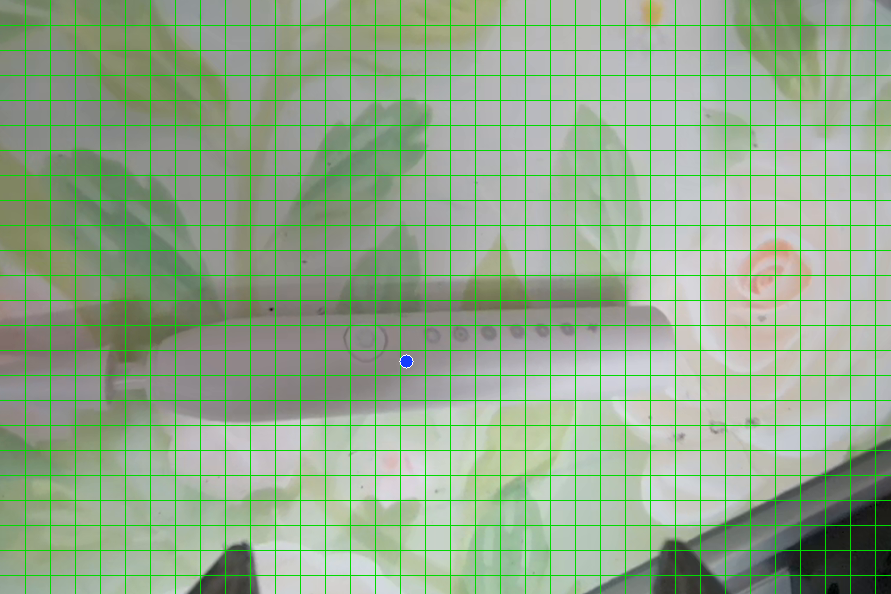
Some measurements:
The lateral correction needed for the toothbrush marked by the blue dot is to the left.
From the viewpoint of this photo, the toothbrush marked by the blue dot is 14.3 centimeters away.
